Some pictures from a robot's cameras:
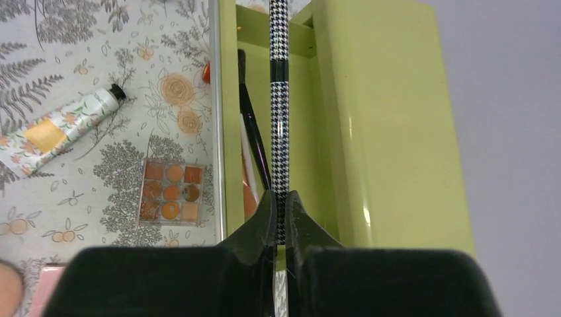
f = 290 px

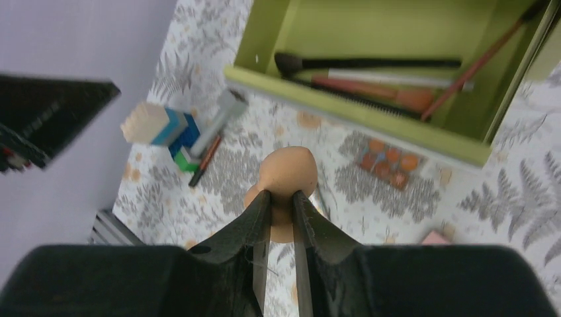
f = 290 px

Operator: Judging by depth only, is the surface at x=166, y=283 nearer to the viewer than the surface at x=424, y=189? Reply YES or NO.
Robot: YES
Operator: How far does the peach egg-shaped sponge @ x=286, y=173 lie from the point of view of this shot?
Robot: 141mm.
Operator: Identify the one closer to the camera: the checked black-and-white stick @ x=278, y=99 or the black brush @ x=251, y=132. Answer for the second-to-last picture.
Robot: The nearer one is the checked black-and-white stick.
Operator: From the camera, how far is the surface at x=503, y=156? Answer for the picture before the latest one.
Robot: About 397mm.
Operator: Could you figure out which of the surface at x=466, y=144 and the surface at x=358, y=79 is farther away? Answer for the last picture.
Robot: It's the surface at x=358, y=79.
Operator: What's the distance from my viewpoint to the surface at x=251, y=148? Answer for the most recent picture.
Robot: About 437mm.
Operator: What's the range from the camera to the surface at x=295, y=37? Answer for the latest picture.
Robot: It's roughly 318mm from the lens.
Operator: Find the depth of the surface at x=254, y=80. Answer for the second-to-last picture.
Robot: I'd estimate 309mm.
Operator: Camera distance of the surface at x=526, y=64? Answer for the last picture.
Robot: It's about 181mm away.
